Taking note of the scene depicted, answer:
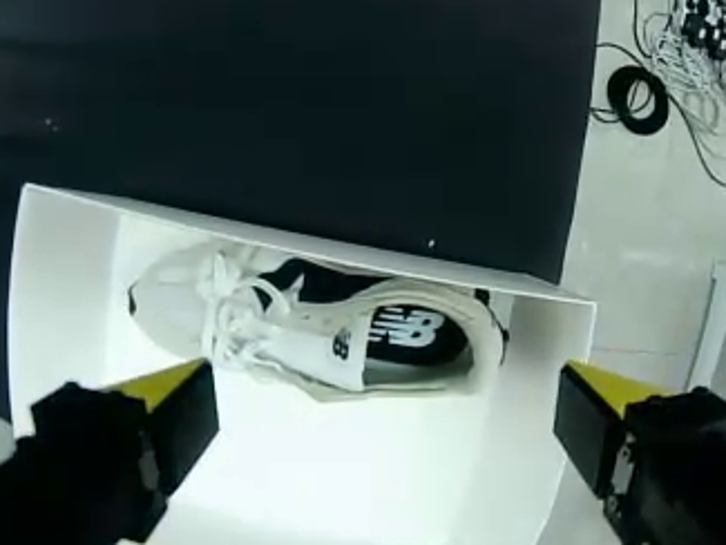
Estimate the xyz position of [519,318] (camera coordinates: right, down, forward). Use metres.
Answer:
(0.129, 0.040, 0.376)

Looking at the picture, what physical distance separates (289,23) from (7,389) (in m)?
0.515

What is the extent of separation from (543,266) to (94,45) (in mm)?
483

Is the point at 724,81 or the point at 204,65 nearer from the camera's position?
the point at 204,65

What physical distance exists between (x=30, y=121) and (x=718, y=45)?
1651 millimetres

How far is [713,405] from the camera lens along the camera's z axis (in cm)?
6.9

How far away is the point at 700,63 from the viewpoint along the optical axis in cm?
106.5

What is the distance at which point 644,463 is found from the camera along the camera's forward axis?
6.5 centimetres

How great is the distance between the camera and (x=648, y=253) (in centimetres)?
115.7

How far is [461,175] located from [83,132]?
36.2 cm

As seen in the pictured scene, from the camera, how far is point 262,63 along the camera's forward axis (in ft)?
1.238

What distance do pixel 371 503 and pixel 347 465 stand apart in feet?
0.166

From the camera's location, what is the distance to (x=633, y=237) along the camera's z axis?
1153 millimetres

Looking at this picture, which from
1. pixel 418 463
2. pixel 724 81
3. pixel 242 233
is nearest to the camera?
pixel 242 233

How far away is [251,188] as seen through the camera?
39.1 cm

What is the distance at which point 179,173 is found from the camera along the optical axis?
391 mm

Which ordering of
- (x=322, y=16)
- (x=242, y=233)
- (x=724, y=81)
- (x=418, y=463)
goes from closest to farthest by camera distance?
(x=242, y=233)
(x=322, y=16)
(x=418, y=463)
(x=724, y=81)

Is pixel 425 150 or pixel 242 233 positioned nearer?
pixel 242 233

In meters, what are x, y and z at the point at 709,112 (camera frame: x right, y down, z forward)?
(1.062, -0.449, 1.093)

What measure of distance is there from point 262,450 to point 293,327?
0.175 meters

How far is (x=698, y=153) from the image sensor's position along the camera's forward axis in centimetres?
111.3

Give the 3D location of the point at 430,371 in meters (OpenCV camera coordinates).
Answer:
(0.050, 0.075, 0.347)

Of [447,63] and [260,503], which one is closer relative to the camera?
[447,63]
